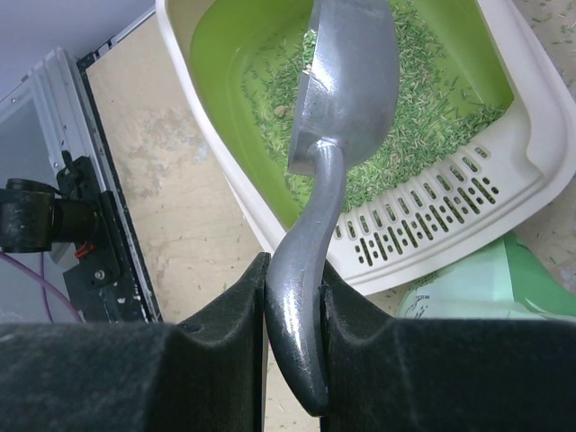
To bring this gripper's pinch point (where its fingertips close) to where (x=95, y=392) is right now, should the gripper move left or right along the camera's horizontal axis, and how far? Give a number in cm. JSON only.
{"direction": "left", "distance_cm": 1.6}

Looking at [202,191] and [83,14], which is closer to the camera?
[202,191]

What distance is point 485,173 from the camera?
0.274 meters

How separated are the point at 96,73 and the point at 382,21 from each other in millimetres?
572

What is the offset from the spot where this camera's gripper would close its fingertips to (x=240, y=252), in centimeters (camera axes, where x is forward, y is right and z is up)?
(30.1, -6.7, -2.5)

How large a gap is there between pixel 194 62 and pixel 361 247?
277 mm

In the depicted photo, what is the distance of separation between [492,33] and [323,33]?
19.3 centimetres

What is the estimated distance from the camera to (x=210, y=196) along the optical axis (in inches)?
18.55

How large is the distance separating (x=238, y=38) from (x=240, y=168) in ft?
0.698

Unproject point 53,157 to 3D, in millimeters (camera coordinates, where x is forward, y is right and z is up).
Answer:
(575, -396, 105)

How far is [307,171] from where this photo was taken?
0.150 meters

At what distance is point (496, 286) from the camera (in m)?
0.258

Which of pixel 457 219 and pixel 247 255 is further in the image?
pixel 247 255

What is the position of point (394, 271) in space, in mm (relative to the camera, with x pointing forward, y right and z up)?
(296, 84, -42)

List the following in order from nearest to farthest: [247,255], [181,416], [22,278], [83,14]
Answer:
[181,416] → [247,255] → [83,14] → [22,278]

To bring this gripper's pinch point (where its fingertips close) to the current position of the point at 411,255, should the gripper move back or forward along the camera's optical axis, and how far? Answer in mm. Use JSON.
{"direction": "forward", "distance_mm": 139}

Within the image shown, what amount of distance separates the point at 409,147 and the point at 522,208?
0.449ft

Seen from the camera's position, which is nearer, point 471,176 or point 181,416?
point 181,416

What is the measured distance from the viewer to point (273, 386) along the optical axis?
1.401 feet

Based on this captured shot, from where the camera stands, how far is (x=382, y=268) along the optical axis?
298 millimetres

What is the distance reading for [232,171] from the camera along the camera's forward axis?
12.33 inches

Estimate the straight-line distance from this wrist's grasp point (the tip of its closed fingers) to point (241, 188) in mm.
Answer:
181

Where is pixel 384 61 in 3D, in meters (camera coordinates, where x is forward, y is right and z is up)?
(0.136, 0.035, 0.062)

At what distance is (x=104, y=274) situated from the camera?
1.692ft

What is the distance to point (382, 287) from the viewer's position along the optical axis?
303 mm

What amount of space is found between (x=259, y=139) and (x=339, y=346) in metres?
0.392

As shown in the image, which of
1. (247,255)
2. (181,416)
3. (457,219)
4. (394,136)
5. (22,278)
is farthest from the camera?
(22,278)
